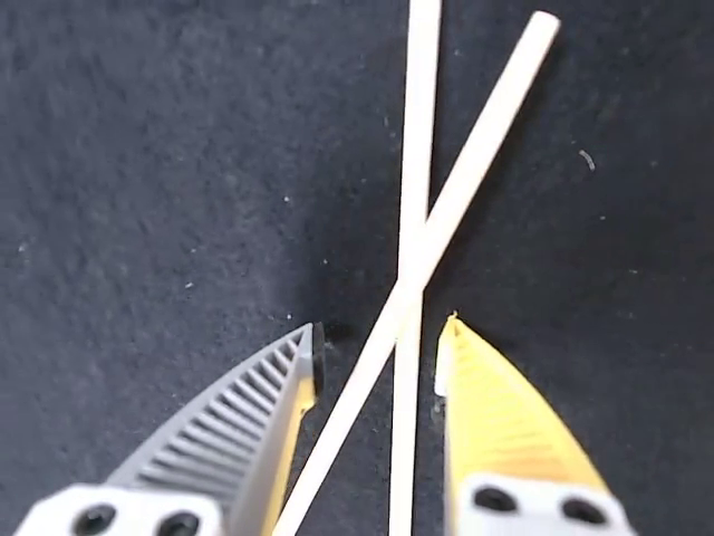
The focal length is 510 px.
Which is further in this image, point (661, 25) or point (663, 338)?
point (663, 338)

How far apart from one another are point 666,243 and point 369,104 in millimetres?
70

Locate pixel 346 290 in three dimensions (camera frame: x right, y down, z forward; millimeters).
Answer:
(0, 7, 119)

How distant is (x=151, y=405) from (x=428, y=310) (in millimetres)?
76

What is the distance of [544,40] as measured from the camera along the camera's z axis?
0.099m

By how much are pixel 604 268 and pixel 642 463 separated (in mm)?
54

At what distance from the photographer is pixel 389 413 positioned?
128mm

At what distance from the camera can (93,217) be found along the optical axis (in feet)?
0.385

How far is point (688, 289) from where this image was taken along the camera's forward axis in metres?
0.113

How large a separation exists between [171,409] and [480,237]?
8.9 centimetres

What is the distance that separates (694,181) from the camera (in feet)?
0.346

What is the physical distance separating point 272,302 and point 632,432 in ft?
0.307

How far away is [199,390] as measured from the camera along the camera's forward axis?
0.130 m

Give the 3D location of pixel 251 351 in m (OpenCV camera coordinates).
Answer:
(-0.023, 0.022, 0.125)

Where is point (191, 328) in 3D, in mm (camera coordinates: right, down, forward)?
(-38, 16, 125)

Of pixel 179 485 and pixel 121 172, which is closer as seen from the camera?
pixel 179 485

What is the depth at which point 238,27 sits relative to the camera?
10.3 centimetres

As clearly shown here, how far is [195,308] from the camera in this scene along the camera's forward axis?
12.3 cm

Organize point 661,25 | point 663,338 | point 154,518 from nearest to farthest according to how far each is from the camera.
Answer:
point 154,518 → point 661,25 → point 663,338

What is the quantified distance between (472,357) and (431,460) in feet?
0.132

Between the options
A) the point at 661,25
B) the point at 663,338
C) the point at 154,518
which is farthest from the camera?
the point at 663,338

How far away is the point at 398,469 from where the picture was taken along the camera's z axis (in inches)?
5.24

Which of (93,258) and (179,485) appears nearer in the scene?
(179,485)
